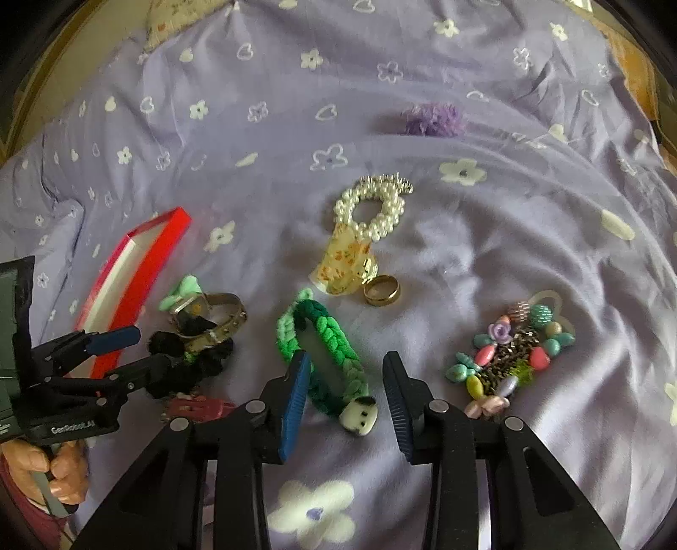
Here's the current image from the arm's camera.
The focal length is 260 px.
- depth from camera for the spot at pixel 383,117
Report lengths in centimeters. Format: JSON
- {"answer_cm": 29.7}
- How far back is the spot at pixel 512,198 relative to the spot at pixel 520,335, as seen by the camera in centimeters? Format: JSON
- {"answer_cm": 5.0}
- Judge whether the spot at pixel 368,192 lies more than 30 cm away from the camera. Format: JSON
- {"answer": false}
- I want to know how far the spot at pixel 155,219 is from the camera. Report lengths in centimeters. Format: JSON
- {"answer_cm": 31.9}
